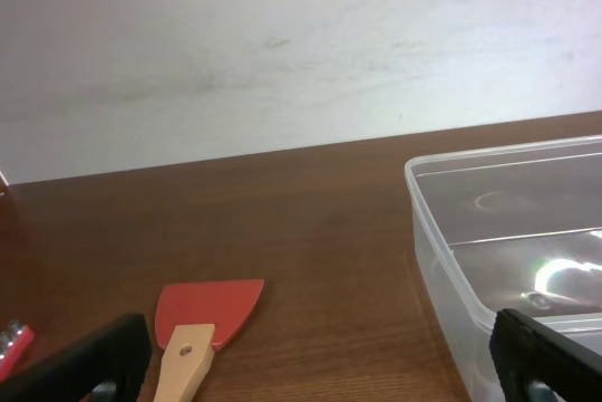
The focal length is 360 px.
To come at the scraper at pixel 204,308 from its side facing the gripper, should you approach it from its left or right, in the camera's view? -> right
Gripper yanks the screwed cream handle at pixel 190,352 sideways, camera view: which way does it go, left or right? -> right
For the container at pixel 546,217 to come early in a sideways sweep across the picture, which side should the sweep start on, right or left? -> right
Going to the screwed cream handle at pixel 190,352 and then back again, does the gripper move rightward first, in the camera's view? -> no
Does the right side of the frame lie nearer to the container at pixel 546,217 than the left side does? -> yes
